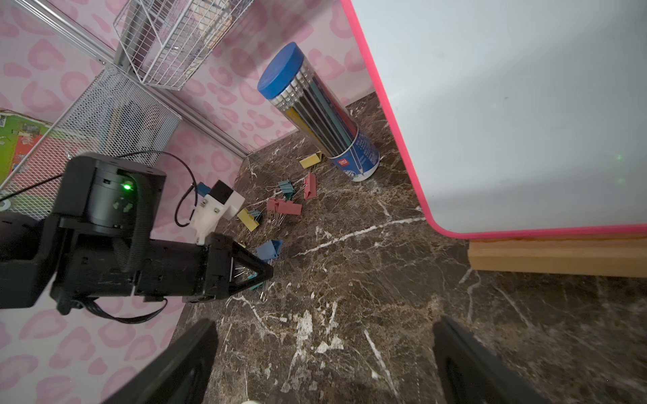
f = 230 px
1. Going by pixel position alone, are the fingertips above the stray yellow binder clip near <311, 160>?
No.
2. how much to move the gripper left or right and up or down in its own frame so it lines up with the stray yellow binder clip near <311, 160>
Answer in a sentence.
The sideways and vertical offset from the gripper's axis to the stray yellow binder clip near <311, 160> is 2.6 cm left and 5.8 cm down.
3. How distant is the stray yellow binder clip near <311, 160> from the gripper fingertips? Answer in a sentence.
Measured from the fingertips, the stray yellow binder clip near <311, 160> is 42.7 cm away.
